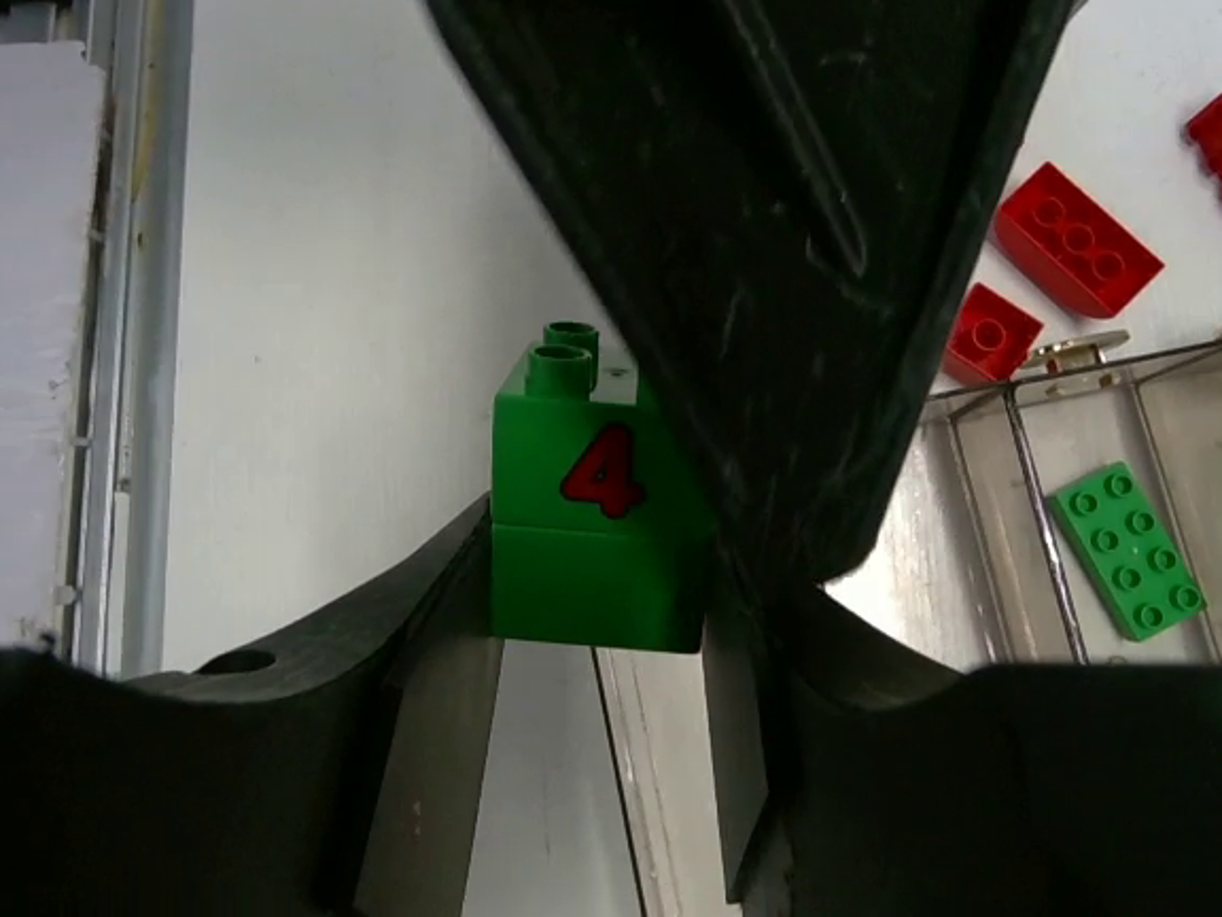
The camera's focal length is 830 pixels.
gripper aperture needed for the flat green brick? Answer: 0.036 m
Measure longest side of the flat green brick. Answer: 0.064 m
